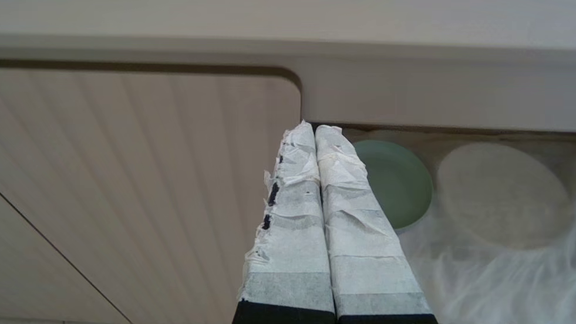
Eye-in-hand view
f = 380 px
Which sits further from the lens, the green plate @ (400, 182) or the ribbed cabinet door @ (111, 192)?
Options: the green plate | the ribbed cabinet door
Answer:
the green plate
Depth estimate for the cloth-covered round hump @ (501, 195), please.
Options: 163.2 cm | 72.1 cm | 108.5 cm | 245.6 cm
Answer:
72.1 cm
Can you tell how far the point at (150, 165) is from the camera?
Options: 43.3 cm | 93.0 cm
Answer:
43.3 cm
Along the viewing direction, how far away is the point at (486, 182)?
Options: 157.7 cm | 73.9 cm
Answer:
73.9 cm
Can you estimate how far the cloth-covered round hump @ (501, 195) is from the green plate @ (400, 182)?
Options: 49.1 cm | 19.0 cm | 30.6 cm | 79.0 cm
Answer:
19.0 cm
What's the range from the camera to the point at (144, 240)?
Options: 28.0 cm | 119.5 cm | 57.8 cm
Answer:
57.8 cm
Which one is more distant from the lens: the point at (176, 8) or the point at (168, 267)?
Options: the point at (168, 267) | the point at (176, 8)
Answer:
the point at (168, 267)
